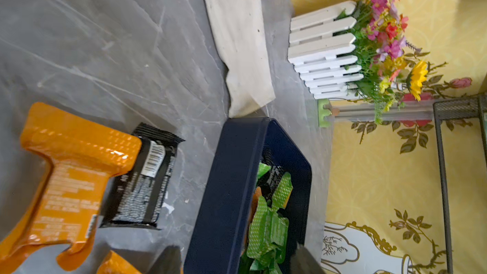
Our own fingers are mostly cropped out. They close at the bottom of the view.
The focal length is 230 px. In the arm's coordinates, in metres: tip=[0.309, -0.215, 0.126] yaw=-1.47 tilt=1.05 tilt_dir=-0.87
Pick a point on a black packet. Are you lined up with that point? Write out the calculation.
Black packet: at (133, 203)
Where the gripper would land if it went straight down: (105, 213)
Offset right in the image ≈ 0.021 m
Offset up in the image ≈ 0.002 m
Image right, in the arm's axes = (cos(yaw), sin(yaw)) = (cos(-1.47), sin(-1.47)) = (0.101, -0.995)
Image up, in the arm's axes = (-sin(yaw), cos(yaw)) = (0.995, 0.101)
Move = offset right · image right + offset up · image up = 0.021 · (0.101, -0.995) + 0.002 · (0.995, 0.101) = (0.004, -0.021) m
New position = tip + move = (0.309, -0.215) + (0.004, -0.021) = (0.313, -0.236) m
Length of the move = √(0.004² + (-0.021)²) = 0.021 m
Lined up (within 0.02 m)? 0.021 ≥ 0.02, so no
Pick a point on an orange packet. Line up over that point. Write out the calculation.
Orange packet: at (87, 152)
Where the gripper would land if it went straight down: (105, 213)
Offset right in the image ≈ -0.009 m
Offset up in the image ≈ 0.038 m
Image right, in the arm's axes = (cos(yaw), sin(yaw)) = (cos(-1.47), sin(-1.47)) = (0.101, -0.995)
Image up, in the arm's axes = (-sin(yaw), cos(yaw)) = (0.995, 0.101)
Move = offset right · image right + offset up · image up = -0.009 · (0.101, -0.995) + 0.038 · (0.995, 0.101) = (0.037, 0.013) m
New position = tip + move = (0.309, -0.215) + (0.037, 0.013) = (0.346, -0.202) m
Length of the move = √(0.037² + 0.013²) = 0.039 m
Lined up already (within 0.02 m)? 0.039 ≥ 0.02, so no
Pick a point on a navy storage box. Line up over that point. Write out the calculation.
Navy storage box: at (220, 228)
Where the gripper would land if it went straight down: (105, 213)
Offset right in the image ≈ 0.105 m
Offset up in the image ≈ -0.036 m
Image right, in the arm's axes = (cos(yaw), sin(yaw)) = (cos(-1.47), sin(-1.47)) = (0.101, -0.995)
Image up, in the arm's axes = (-sin(yaw), cos(yaw)) = (0.995, 0.101)
Move = offset right · image right + offset up · image up = 0.105 · (0.101, -0.995) + (-0.036) · (0.995, 0.101) = (-0.025, -0.108) m
New position = tip + move = (0.309, -0.215) + (-0.025, -0.108) = (0.284, -0.323) m
Length of the move = √((-0.025)² + (-0.108)²) = 0.111 m
Lined up already (within 0.02 m)? 0.111 ≥ 0.02, so no
